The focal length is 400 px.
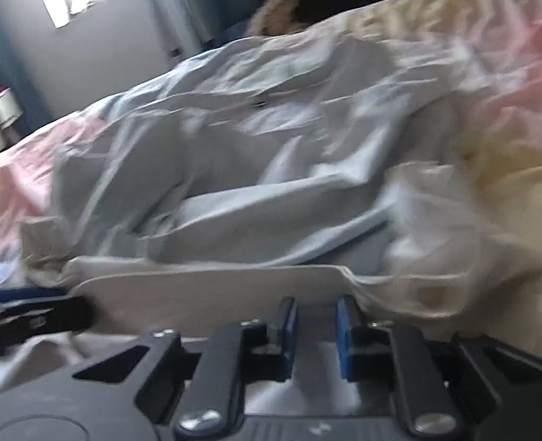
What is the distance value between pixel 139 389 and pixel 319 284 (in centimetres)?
8.1

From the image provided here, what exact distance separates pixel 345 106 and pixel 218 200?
0.336 feet

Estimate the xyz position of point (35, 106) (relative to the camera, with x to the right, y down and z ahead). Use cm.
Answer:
(-119.7, -55.2, 168.8)

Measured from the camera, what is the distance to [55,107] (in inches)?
68.79

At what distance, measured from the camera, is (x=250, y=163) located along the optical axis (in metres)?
0.26

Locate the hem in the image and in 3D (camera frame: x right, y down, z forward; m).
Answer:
(221, 289), at (-0.019, 0.026, 0.150)

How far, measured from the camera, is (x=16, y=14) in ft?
4.72

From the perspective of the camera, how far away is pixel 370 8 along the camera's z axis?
0.47 metres

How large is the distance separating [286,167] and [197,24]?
1140mm

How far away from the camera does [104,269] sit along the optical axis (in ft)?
0.60

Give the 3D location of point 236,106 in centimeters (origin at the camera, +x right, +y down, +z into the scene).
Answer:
(-3.4, -10.6, 36.2)

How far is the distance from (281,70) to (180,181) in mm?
240

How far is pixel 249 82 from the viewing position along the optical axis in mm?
441

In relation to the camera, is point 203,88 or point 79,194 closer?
point 79,194

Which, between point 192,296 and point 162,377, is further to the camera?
point 192,296

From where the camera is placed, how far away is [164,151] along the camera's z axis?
0.883 ft

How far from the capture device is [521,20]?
322 millimetres

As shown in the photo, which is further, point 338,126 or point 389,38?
point 389,38
